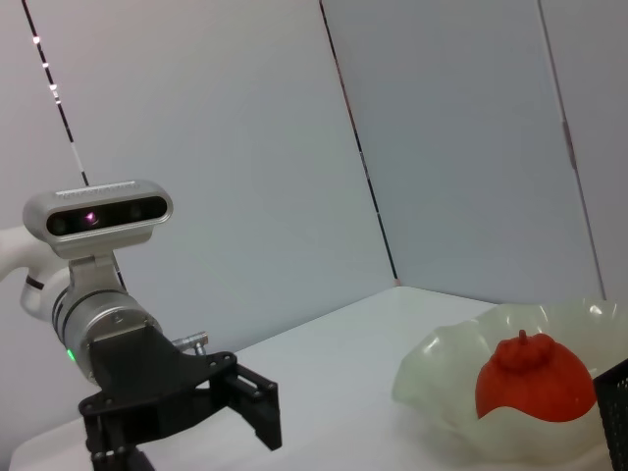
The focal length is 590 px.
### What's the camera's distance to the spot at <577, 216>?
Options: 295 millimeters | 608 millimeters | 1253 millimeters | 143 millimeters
608 millimeters

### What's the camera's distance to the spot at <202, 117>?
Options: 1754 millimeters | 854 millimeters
854 millimeters

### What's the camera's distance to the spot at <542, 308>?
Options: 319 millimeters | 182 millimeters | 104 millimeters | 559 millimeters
559 millimeters

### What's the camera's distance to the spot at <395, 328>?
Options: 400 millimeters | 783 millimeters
783 millimeters

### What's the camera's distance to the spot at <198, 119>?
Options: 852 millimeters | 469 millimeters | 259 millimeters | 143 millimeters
852 millimeters

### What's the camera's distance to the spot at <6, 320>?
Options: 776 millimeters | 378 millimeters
776 millimeters

